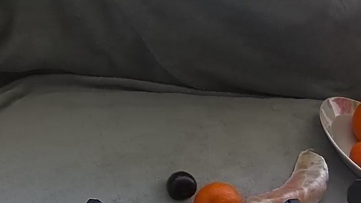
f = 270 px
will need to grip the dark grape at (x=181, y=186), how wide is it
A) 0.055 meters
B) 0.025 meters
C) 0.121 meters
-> B
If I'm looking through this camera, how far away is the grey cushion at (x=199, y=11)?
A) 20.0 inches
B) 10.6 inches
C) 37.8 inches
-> B
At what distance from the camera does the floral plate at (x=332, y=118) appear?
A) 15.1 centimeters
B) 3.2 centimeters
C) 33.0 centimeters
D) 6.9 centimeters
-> C
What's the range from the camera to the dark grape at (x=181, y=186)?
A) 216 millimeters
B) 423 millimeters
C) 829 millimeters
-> A
